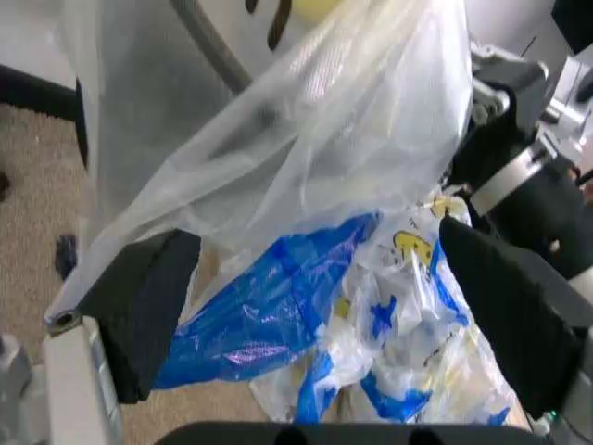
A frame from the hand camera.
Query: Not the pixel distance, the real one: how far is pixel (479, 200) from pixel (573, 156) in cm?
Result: 5.4 cm.
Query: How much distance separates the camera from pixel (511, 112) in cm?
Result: 18.2 cm.
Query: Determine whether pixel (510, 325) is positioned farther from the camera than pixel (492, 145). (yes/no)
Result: No.
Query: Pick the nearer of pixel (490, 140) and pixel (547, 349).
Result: Pixel (547, 349).
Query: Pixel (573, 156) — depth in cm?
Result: 19.0 cm.
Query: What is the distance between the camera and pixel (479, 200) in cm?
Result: 21.5 cm.
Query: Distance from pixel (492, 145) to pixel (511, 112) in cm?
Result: 2.3 cm.
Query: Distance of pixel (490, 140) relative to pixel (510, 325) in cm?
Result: 14.9 cm.
